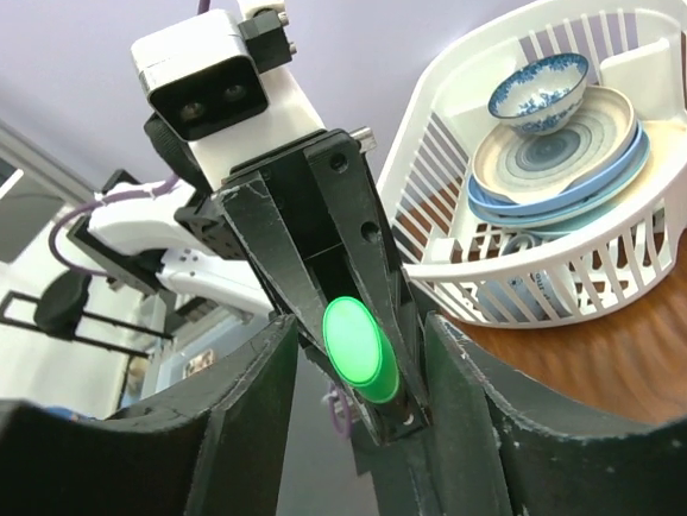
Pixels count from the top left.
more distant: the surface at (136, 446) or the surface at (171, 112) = surface at (171, 112)
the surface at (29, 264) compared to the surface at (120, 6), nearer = surface at (120, 6)
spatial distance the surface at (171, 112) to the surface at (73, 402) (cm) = 282
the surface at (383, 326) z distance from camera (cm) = 19
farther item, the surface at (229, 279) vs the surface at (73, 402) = surface at (73, 402)
